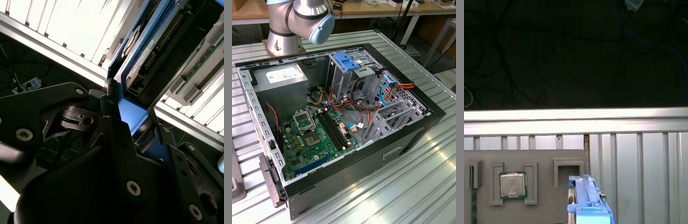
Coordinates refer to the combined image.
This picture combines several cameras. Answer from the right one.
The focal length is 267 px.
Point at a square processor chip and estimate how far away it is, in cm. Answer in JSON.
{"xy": [513, 185], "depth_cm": 36.5}
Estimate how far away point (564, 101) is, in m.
1.226
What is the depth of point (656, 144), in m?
0.401
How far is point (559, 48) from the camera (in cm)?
122.6
